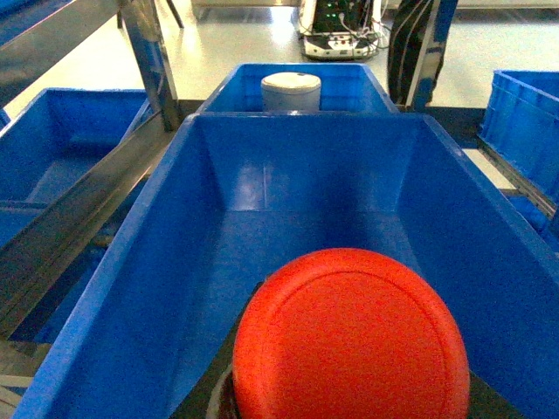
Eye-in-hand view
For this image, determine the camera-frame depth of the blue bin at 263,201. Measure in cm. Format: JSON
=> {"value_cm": 59.7}
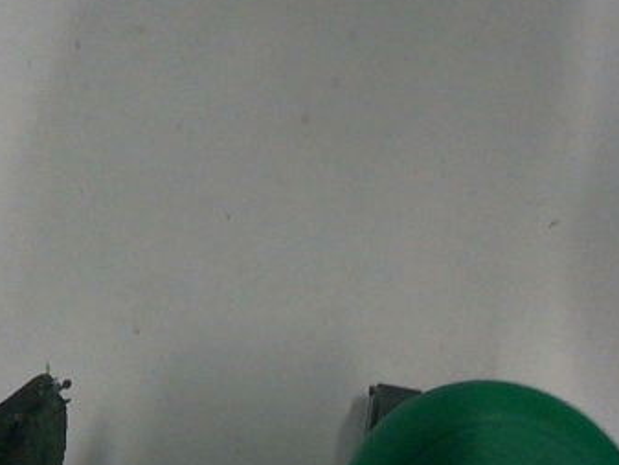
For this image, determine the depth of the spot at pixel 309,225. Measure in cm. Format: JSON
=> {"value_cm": 17.3}
